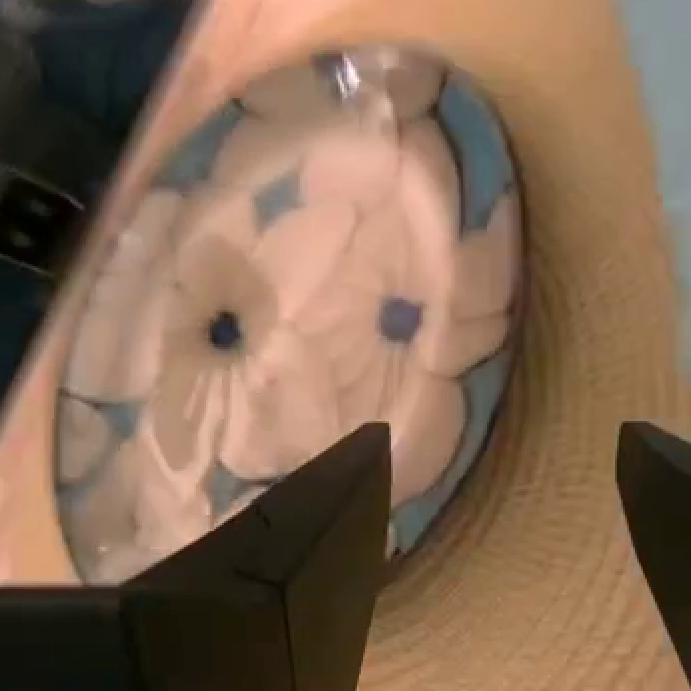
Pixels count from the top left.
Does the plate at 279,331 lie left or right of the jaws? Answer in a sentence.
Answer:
The plate at 279,331 lies to the gripper's left.
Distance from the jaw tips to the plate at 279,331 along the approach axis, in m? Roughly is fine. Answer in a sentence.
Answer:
Measured along the approach axis, the fingertips are short of the plate at 279,331 by 0.12 meters.
